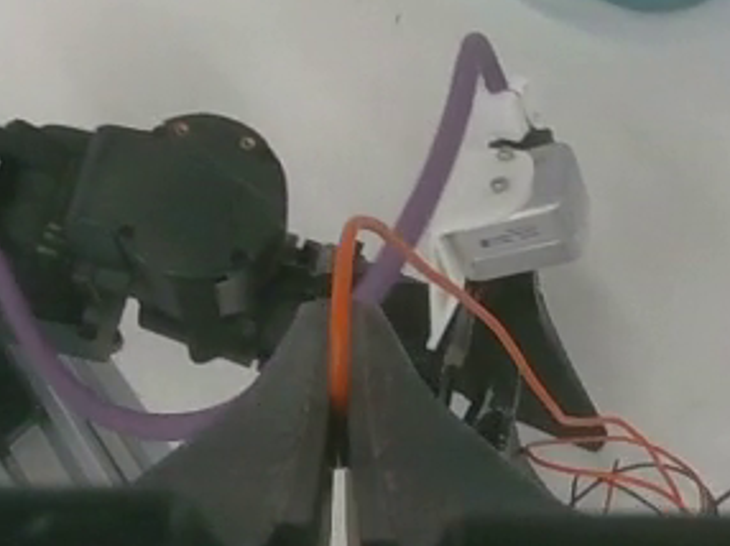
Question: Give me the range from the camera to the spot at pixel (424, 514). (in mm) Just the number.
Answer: 74

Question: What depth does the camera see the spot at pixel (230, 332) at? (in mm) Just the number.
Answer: 361

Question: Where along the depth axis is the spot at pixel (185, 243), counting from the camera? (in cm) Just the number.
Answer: 32.0

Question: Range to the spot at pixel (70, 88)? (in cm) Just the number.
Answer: 68.6

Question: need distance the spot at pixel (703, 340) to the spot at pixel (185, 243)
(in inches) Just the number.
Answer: 11.7

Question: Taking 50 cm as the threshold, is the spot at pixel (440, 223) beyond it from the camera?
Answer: nope

